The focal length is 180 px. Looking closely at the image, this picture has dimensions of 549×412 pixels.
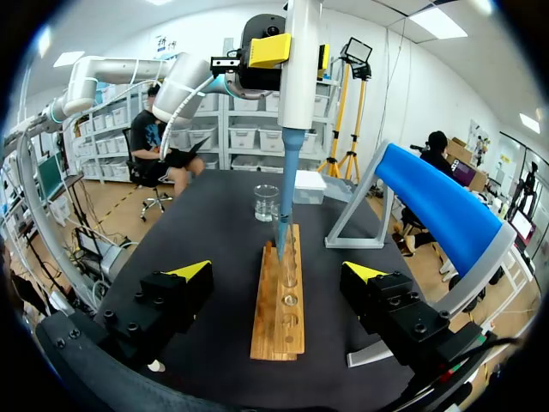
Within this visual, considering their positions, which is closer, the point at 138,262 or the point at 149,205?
the point at 138,262

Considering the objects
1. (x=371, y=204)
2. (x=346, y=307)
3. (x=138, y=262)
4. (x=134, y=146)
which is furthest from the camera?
(x=371, y=204)

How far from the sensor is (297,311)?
0.196m

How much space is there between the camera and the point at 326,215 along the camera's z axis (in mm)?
538

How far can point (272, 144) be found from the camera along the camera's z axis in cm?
181.3

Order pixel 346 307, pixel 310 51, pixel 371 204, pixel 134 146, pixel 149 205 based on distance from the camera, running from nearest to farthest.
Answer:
pixel 310 51, pixel 346 307, pixel 134 146, pixel 149 205, pixel 371 204

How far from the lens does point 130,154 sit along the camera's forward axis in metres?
1.221

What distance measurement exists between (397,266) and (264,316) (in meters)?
0.333

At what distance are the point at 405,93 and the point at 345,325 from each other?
2.976 m

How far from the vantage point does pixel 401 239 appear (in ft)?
4.860

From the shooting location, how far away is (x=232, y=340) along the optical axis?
8.44 inches

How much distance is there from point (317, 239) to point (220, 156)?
68.81 inches

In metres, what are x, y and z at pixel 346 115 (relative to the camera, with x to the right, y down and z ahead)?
(0.894, -1.104, 2.051)

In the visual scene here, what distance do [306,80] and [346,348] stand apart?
1.143ft

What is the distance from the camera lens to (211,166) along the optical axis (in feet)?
6.552

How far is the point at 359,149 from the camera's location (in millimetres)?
2302

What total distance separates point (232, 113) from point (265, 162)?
0.715 meters

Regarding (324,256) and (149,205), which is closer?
(324,256)

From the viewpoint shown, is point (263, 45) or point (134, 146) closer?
point (263, 45)

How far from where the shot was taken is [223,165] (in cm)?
197.4

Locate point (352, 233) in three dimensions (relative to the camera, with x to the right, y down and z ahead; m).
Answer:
(0.205, 0.090, 0.468)

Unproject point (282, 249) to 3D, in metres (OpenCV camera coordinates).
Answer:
(0.005, 0.053, 0.193)

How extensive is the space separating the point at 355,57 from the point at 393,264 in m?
1.755
